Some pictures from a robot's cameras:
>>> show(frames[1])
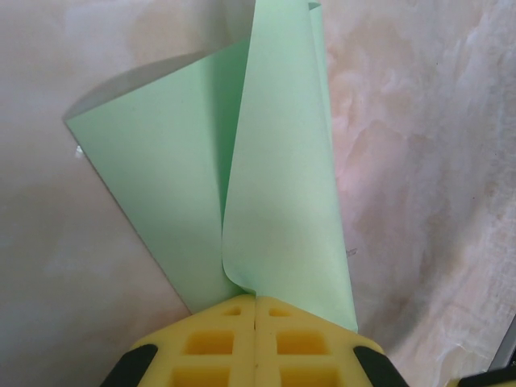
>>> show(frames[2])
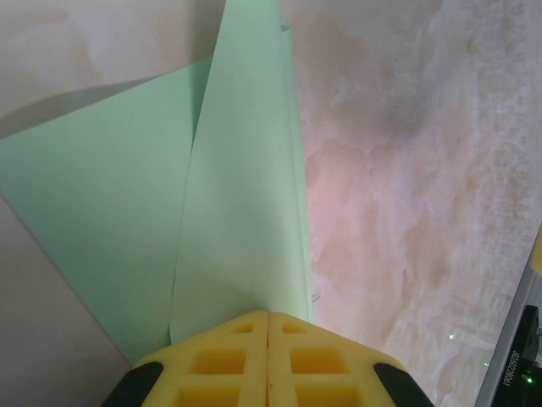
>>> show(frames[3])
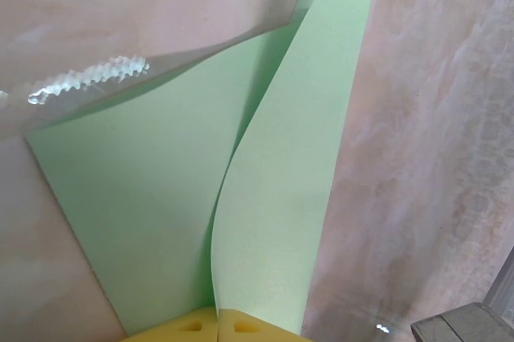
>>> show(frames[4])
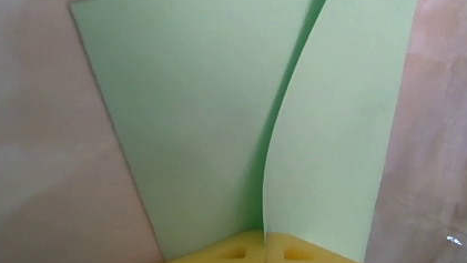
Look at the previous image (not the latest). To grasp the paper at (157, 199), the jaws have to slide left.
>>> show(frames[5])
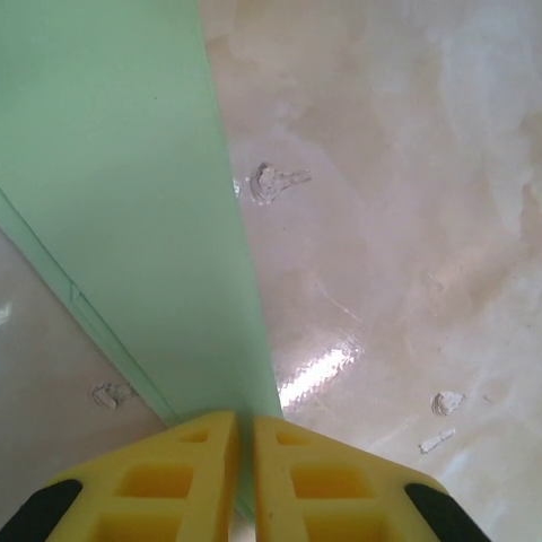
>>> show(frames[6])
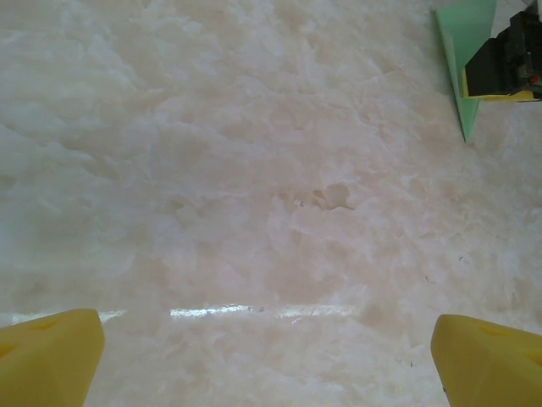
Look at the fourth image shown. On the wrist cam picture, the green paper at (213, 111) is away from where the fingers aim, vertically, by 35 millimeters up.
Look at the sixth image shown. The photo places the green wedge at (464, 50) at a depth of 357 millimeters.
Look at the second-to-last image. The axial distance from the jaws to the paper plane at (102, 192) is 12 millimeters.
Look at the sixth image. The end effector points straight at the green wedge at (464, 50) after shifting 212 millimeters to the right and 66 millimeters up.
